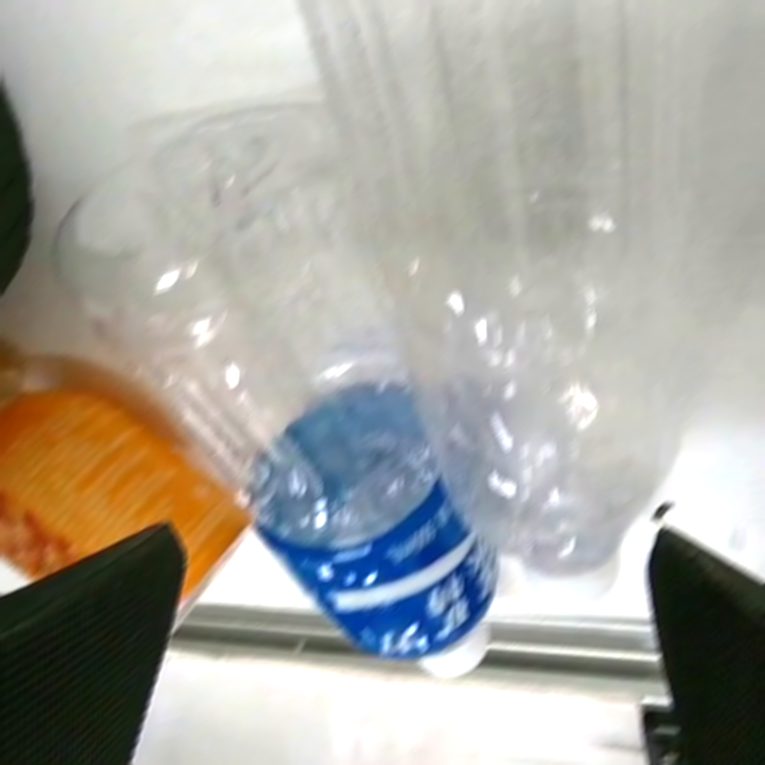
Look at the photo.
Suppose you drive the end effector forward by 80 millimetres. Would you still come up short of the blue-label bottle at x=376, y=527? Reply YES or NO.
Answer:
NO
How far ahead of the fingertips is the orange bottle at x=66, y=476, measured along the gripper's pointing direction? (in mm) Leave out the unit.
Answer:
71
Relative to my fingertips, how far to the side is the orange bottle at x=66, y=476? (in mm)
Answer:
left by 117
